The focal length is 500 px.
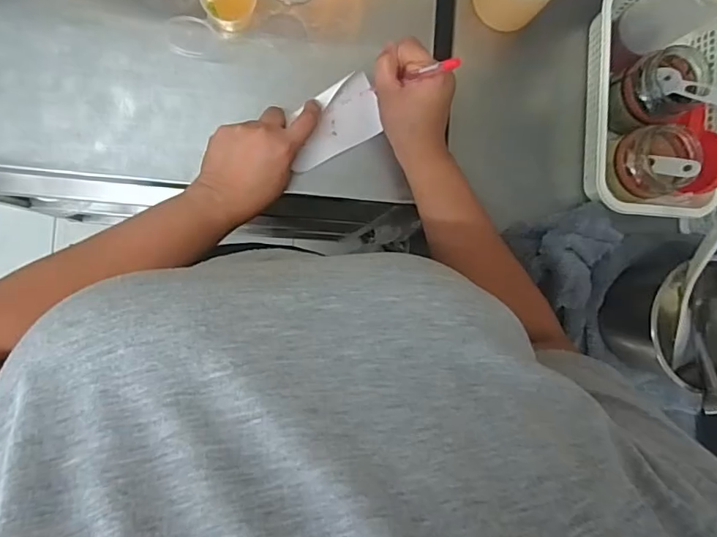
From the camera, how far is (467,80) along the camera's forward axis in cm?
53.2

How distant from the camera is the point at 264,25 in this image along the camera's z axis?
0.483 metres

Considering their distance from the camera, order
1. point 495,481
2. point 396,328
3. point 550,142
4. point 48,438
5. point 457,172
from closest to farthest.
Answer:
point 48,438
point 495,481
point 396,328
point 457,172
point 550,142

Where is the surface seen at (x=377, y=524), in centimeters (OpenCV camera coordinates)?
(0.6, 8.5, 16.9)

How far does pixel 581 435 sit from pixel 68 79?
50.4 centimetres

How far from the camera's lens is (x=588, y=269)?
1.544ft

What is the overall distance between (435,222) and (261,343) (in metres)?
0.287

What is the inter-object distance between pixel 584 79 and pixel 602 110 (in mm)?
70

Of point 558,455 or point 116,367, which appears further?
point 558,455

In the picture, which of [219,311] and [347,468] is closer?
[347,468]

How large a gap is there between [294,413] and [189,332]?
55 mm

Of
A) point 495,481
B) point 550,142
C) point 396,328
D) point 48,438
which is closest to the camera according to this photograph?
point 48,438

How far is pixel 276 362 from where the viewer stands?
205 mm

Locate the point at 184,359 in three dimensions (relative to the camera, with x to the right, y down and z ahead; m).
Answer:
(-0.068, 0.035, 0.195)

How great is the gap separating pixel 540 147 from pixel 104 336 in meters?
0.492

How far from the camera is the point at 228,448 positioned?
17.9 cm

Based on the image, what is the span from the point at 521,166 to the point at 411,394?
0.405m

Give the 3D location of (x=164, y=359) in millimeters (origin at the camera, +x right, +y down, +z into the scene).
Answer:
(-75, 35, 194)

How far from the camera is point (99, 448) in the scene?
0.557ft

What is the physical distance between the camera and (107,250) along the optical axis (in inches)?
14.20

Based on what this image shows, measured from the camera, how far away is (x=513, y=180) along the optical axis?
544 mm

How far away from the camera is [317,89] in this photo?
0.490 m

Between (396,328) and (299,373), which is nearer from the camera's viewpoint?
(299,373)
